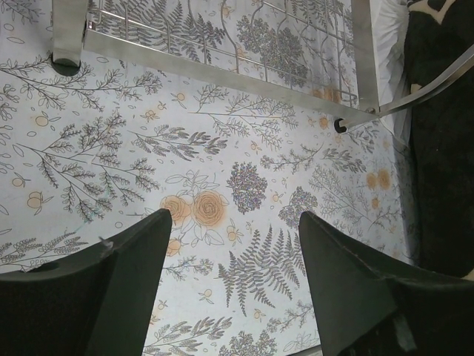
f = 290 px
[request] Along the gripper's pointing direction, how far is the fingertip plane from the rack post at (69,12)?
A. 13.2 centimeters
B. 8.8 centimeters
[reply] A
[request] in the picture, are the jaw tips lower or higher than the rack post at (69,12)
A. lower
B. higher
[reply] A
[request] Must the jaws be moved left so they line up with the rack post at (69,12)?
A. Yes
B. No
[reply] A
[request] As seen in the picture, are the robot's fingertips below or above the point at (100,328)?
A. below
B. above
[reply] B
